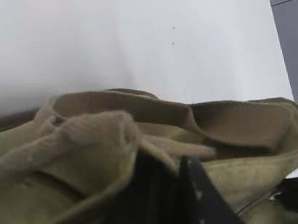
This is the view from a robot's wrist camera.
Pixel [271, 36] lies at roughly 62.3 centimeters from the camera.
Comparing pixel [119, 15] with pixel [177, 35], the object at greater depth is pixel [177, 35].
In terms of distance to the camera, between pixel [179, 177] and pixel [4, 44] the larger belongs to pixel [4, 44].
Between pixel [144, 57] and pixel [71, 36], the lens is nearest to pixel [71, 36].
